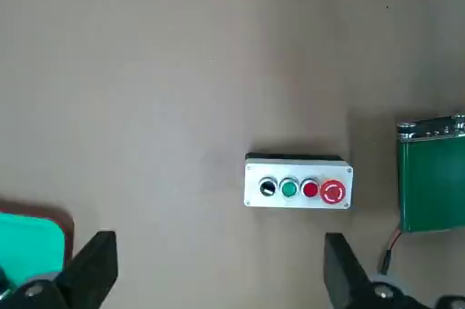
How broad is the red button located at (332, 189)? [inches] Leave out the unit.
1.4

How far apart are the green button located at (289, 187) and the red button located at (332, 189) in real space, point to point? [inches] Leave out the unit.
2.6

